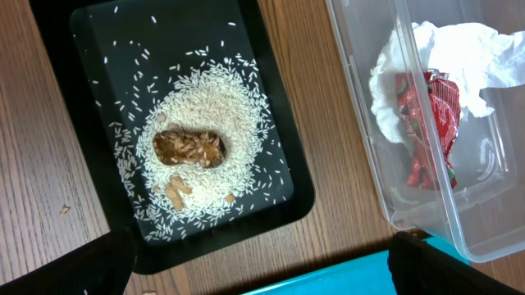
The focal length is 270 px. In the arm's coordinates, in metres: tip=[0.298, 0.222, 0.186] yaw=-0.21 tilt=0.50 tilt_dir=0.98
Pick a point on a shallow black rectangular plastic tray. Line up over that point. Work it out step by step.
Shallow black rectangular plastic tray: at (161, 255)
Spot straight below the gripper: (226, 181)
Gap right in the image ~ -0.064 m
Gap up in the image ~ -0.074 m
Image right, in the arm's axes = (cos(yaw), sin(yaw)) = (cos(-0.21), sin(-0.21)) = (0.978, -0.208)
Image up, in the arm's axes = (-sin(yaw), cos(yaw)) = (0.208, 0.978)
Move = gap right * image right + gap up * image up = -0.064 * (0.978, -0.208) + (-0.074) * (0.208, 0.978) = (-0.078, -0.059) m
New position = tip + move = (0.298, 0.222) + (-0.078, -0.059) = (0.220, 0.163) m
Distance to move = sqrt((-0.078)**2 + (-0.059)**2) = 0.098 m
Lined up before moving (within 0.02 m)? 0.098 >= 0.02, so no
